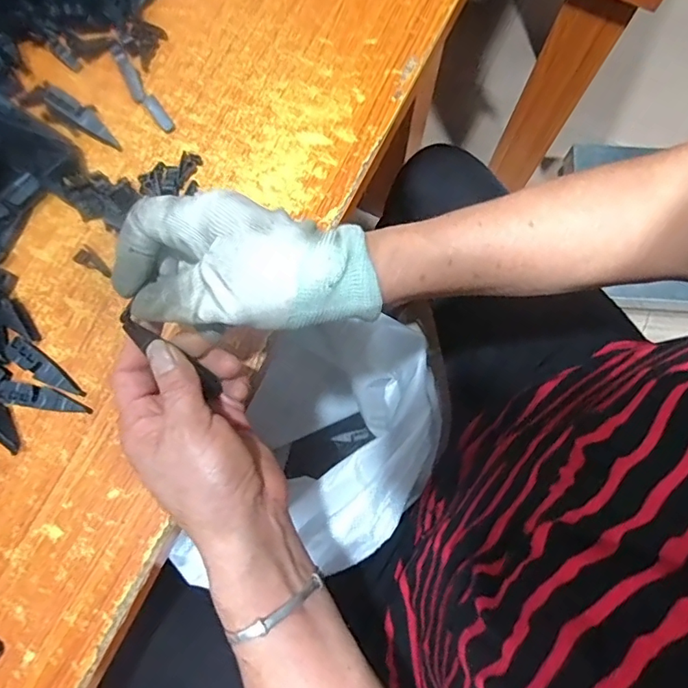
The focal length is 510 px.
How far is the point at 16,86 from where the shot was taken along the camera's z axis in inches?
16.54

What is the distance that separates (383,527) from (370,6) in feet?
1.485

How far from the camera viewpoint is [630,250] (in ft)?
0.917

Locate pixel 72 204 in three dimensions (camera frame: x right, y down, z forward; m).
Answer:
(-0.216, -0.110, 0.404)

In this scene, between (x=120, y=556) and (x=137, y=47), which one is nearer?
(x=120, y=556)

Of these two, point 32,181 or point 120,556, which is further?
point 32,181

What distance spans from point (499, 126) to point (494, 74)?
33.0 cm

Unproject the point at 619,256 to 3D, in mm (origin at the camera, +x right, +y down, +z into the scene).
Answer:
(152, -48, 281)

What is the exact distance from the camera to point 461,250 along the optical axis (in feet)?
0.909

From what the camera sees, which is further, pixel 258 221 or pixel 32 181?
pixel 32 181

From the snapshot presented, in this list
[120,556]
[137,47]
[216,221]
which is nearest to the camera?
[216,221]

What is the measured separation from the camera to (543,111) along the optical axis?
76.7 centimetres

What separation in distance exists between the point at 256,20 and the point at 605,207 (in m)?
0.347

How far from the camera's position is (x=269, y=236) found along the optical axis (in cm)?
26.1

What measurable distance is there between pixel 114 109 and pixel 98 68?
4.4cm

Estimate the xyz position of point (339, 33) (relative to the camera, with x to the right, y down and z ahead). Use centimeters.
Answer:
(-0.4, -26.9, 44.0)

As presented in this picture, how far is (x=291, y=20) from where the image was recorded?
445mm

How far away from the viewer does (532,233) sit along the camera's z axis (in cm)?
27.9

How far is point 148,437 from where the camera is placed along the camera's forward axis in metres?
0.278

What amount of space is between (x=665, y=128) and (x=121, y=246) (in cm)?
124.5

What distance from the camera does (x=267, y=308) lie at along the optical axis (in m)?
0.263

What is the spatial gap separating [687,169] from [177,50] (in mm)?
403

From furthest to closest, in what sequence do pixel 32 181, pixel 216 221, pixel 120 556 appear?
pixel 32 181 → pixel 120 556 → pixel 216 221
